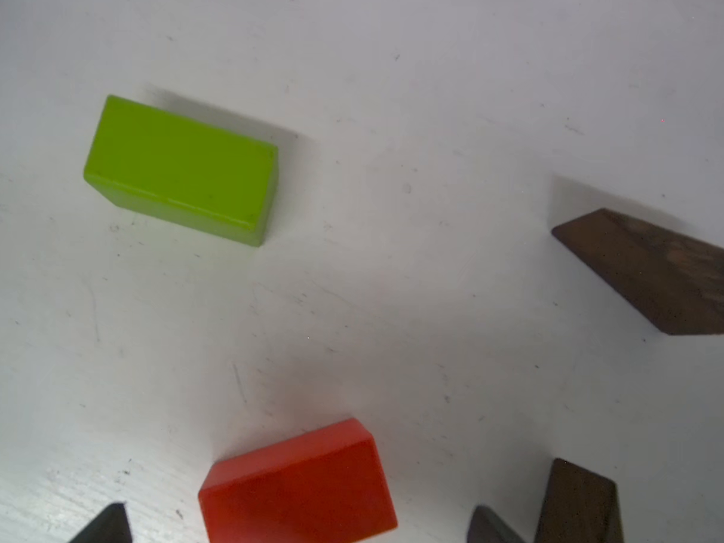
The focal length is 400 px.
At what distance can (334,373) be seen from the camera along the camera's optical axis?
0.527 ft

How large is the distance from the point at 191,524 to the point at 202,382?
5.1 cm

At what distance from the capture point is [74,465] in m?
0.131

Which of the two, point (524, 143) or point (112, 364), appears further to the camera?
point (524, 143)

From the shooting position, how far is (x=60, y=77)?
0.151m

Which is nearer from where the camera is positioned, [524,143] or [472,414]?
[472,414]

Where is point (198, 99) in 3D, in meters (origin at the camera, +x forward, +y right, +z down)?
(0.163, -0.069, -0.067)

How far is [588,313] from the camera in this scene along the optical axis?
0.191 meters

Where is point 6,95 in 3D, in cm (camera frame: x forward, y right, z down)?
(14.4, -14.4, -6.8)

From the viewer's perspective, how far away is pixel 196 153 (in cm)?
13.1

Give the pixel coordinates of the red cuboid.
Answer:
(298,504)

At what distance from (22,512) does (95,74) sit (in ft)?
0.538

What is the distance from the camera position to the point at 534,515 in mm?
171

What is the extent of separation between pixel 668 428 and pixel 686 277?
65 mm

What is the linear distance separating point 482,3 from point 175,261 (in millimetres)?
174

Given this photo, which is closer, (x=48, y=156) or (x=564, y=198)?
(x=48, y=156)

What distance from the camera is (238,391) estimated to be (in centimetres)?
15.0

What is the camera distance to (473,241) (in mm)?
184

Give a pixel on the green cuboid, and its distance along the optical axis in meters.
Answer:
[183,172], 0.130 meters
